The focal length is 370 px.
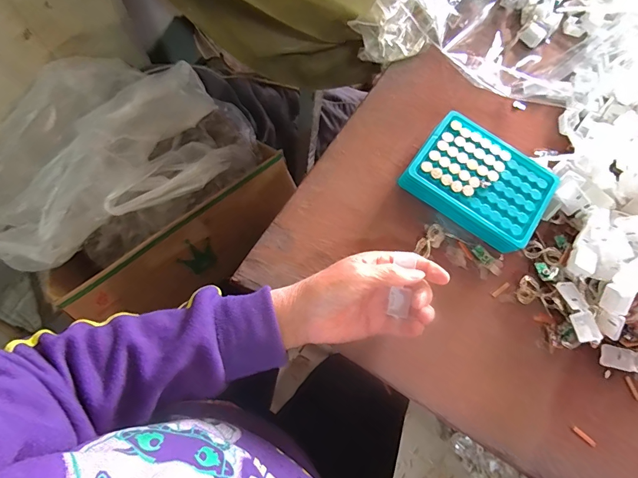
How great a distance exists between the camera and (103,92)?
63.9cm

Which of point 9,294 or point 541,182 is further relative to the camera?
point 9,294

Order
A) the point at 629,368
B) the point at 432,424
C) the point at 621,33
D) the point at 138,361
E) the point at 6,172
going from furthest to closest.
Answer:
the point at 432,424 → the point at 6,172 → the point at 621,33 → the point at 629,368 → the point at 138,361

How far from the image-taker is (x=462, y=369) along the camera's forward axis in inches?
13.42

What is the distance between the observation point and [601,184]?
37.6cm

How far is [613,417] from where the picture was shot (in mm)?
348

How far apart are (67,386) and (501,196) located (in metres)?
0.401

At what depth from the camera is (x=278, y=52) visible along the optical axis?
0.533 m

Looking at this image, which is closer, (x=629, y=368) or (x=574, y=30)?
(x=629, y=368)

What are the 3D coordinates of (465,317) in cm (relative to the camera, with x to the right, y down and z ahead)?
(13.6, 7.3, 34.8)

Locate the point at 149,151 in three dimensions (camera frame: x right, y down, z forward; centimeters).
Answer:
(-28.0, -14.5, 61.9)

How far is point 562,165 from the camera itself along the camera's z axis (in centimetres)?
39.8

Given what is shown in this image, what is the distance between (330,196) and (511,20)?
1.209 feet

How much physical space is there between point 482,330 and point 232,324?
0.228 metres

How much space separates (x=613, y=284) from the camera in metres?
0.326

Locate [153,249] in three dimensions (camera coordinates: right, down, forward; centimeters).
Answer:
(-26.6, 1.7, 60.1)

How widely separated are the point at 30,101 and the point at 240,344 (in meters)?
0.553

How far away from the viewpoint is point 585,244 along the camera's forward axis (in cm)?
35.4

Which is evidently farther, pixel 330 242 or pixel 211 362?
pixel 330 242

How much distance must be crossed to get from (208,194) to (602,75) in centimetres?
58.5

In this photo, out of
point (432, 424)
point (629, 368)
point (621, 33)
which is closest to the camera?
point (629, 368)

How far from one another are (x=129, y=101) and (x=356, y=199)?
418 millimetres

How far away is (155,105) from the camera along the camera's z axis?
0.607 meters
